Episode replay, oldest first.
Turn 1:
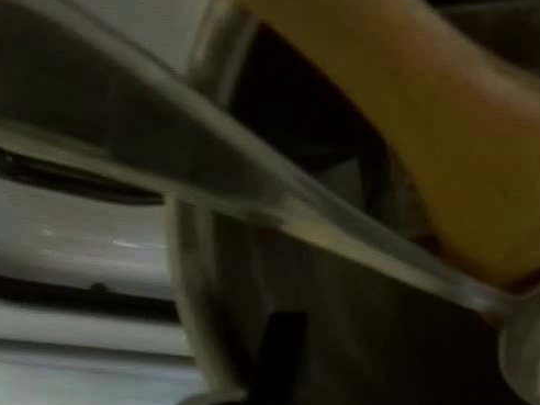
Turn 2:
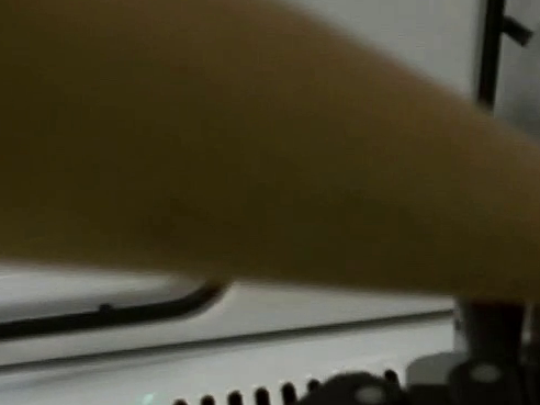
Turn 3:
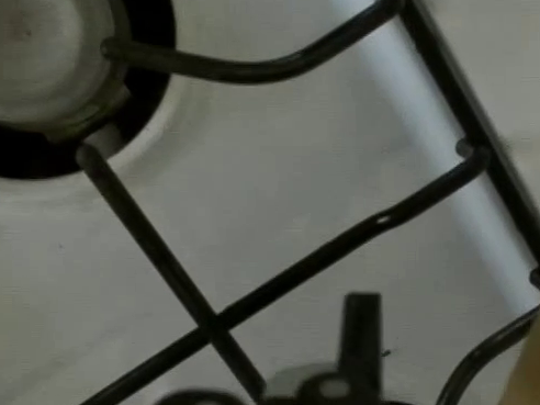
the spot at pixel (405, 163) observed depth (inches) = 12
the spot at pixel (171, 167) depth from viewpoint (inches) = 12
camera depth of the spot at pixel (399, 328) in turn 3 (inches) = 12
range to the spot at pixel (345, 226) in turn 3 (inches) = 12
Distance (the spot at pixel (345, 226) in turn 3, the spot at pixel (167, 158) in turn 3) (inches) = 3
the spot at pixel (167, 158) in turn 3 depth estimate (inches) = 12
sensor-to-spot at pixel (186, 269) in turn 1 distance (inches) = 6
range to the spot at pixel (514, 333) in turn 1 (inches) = 7
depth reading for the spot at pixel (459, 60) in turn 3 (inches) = 11
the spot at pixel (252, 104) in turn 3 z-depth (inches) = 12
